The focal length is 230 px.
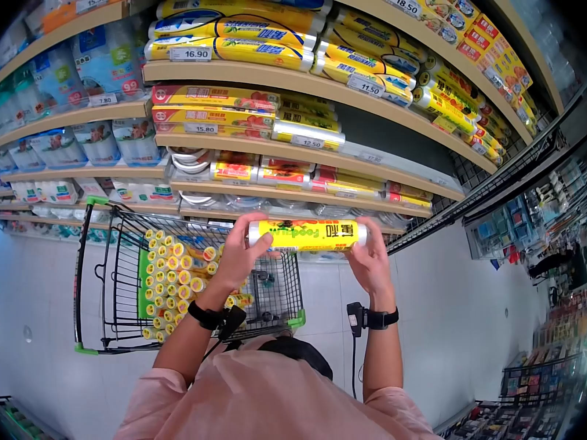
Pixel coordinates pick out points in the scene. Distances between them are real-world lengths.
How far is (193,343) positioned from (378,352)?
0.346 m

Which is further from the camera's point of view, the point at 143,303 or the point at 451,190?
the point at 451,190

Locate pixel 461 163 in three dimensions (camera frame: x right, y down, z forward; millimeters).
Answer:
(825, -291, 871)

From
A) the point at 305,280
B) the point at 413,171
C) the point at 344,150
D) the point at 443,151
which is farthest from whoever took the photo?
the point at 305,280

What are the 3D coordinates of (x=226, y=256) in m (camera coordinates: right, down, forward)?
(-0.114, 0.061, 0.372)

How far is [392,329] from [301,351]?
269 mm

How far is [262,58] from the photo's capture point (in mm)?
368

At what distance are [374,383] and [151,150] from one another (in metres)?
0.866

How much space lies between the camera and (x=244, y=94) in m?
0.466

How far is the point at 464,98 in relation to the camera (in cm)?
43.5

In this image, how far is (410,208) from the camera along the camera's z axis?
39.28 inches

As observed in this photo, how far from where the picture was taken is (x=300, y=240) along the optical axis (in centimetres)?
38.7

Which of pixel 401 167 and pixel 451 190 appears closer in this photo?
pixel 401 167

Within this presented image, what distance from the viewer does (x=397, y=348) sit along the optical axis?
365mm

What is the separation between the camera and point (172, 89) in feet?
1.371

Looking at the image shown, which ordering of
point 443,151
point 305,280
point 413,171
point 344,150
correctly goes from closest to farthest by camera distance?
point 344,150 < point 413,171 < point 443,151 < point 305,280

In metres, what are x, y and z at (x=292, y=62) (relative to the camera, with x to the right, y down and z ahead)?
(0.000, -0.323, 0.382)

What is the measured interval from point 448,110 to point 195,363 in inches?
32.53

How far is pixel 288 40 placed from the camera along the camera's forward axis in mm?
351

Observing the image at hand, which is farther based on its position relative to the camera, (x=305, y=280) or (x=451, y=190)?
(x=305, y=280)

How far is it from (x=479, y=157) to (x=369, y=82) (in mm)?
551

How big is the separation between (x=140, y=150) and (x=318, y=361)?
82.3 cm

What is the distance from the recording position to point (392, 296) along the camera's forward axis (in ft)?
1.268
